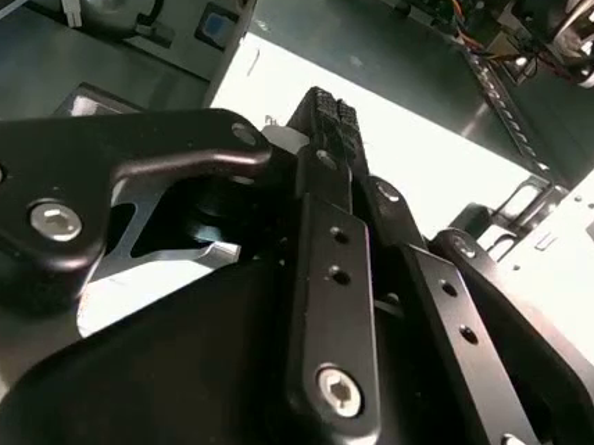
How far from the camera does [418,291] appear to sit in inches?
3.77

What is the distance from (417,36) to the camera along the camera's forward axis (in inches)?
11.93

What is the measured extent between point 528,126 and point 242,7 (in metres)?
0.169

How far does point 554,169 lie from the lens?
0.780 ft

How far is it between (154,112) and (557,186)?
0.590 ft

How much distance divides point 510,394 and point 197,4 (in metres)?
0.310

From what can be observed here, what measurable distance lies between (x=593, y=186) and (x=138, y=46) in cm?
27.6

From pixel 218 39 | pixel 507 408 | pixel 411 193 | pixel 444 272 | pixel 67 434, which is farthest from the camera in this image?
pixel 218 39

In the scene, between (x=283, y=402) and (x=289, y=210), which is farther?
(x=289, y=210)

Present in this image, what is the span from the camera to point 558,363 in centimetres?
10.1

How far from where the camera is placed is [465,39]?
0.325 metres

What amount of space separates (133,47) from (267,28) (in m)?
0.179

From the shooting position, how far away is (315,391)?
65 millimetres

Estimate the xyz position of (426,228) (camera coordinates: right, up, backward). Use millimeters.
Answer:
(57, -2, -244)

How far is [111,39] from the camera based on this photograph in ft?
1.125

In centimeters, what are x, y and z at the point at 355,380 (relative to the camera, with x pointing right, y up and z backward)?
(0.7, -1.9, -7.0)

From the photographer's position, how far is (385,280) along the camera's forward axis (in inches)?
4.30

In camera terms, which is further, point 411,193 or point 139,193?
point 411,193

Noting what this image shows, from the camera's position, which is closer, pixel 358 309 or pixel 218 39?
pixel 358 309

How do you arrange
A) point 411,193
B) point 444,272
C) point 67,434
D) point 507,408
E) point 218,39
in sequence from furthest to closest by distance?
1. point 218,39
2. point 411,193
3. point 444,272
4. point 507,408
5. point 67,434

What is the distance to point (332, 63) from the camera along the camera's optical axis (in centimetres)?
20.9

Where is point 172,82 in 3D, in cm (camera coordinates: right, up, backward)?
(-7.9, 8.9, -34.3)
